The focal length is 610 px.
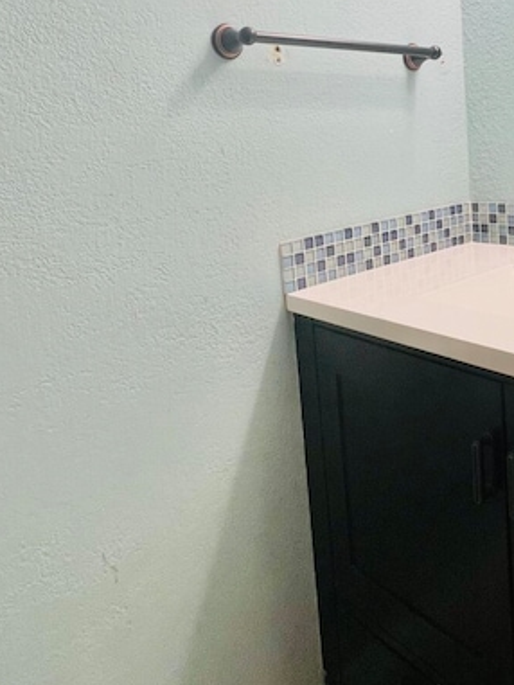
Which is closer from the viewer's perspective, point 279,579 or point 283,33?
point 283,33

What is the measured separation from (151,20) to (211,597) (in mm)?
957

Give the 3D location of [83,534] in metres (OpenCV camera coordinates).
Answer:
(-0.24, 0.26, 1.03)

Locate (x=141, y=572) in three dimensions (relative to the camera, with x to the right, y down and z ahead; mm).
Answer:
(-166, 335, 1102)

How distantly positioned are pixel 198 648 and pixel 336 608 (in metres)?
0.26

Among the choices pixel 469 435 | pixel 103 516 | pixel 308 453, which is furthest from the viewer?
pixel 308 453

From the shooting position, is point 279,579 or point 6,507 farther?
point 279,579

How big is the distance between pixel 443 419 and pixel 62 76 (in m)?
0.73

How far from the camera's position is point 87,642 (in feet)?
3.53

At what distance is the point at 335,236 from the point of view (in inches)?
46.4

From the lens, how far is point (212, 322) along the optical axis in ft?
3.52

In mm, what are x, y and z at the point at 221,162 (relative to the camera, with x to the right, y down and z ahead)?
(-57, -304, 1006)

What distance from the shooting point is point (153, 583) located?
1119 millimetres

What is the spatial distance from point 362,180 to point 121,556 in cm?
76

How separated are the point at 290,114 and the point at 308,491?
0.72 metres

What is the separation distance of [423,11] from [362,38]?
0.65ft

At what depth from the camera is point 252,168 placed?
1041 mm

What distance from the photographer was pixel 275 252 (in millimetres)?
1114

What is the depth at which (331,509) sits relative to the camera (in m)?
1.22

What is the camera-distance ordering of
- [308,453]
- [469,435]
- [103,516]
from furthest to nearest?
[308,453] > [103,516] > [469,435]

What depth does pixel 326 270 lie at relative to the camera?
3.88ft

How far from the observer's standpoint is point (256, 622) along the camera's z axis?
1.26 metres
